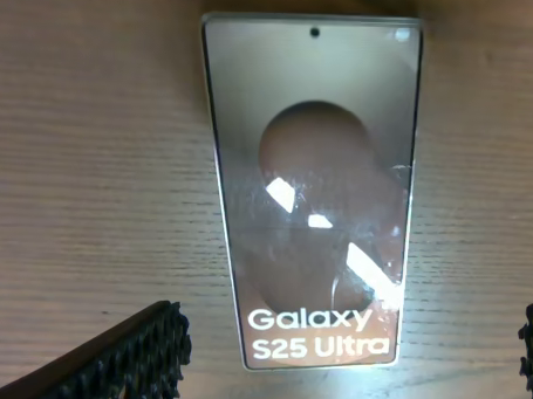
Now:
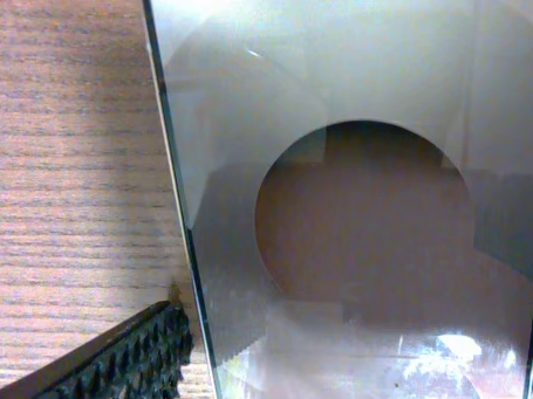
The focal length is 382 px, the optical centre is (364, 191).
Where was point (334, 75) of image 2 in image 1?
[299, 75]
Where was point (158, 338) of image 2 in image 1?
on the gripper
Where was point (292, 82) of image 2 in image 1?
[277, 77]
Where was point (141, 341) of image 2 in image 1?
on the gripper
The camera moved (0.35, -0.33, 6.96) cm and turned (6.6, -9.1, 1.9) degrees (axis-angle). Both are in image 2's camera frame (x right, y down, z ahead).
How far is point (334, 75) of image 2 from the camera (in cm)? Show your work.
Match in image 1: (299, 75)
Lens distortion: small
Corrected for the turn = (299, 75) rotated by (-6.6, 9.1, -1.9) degrees = (358, 124)
Parallax in y = 124 - 75 = 49 px
Pixels from centre = 124 - 191 = -67 px
Depth = (focal length * move down - pixels from centre * move ahead) / parallax = (382 * (-0.33) - (-67) * 6.96) / 49 = (-126.06 - (-466.32)) / 49 = 340.26 / 49 = 6.9 cm
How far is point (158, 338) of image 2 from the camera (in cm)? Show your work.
Match in image 1: it moves with the camera, so can't triangulate
Depth ~ 8.2 cm
